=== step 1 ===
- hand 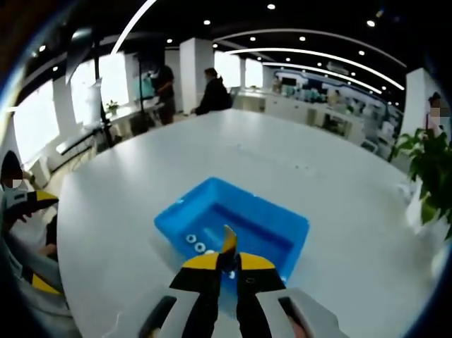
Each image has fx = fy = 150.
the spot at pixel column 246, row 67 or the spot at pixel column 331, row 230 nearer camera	the spot at pixel column 331, row 230
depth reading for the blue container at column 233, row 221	234 mm
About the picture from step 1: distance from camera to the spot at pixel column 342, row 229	211 mm
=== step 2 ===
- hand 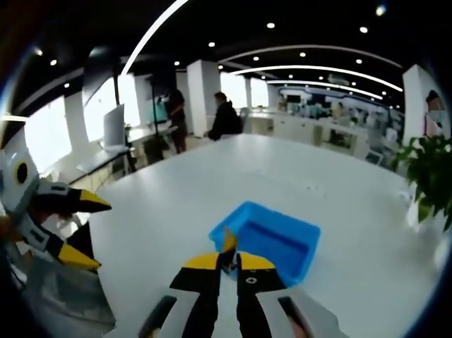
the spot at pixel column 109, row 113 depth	622 mm
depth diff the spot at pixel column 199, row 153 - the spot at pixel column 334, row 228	507 mm
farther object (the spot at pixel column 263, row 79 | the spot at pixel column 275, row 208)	the spot at pixel column 263, row 79
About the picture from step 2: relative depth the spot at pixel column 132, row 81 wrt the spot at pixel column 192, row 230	2408 mm
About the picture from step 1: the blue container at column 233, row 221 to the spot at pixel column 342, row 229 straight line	210 mm
